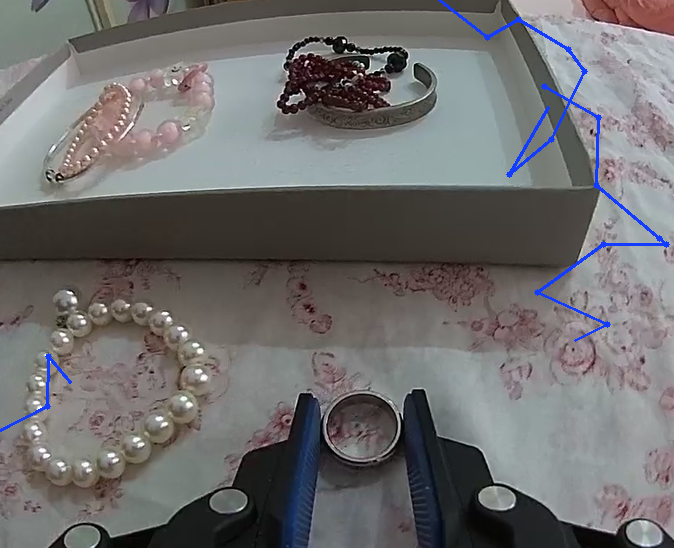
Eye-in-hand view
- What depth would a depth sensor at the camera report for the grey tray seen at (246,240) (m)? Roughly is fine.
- 0.16 m
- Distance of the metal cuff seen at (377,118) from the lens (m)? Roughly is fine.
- 0.21 m
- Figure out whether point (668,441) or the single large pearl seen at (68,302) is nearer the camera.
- point (668,441)
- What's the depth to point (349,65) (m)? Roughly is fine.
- 0.23 m
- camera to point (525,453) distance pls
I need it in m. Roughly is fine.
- 0.12 m
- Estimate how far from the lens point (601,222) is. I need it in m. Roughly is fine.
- 0.17 m
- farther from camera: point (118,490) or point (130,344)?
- point (130,344)
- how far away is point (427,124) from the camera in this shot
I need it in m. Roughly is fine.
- 0.22 m
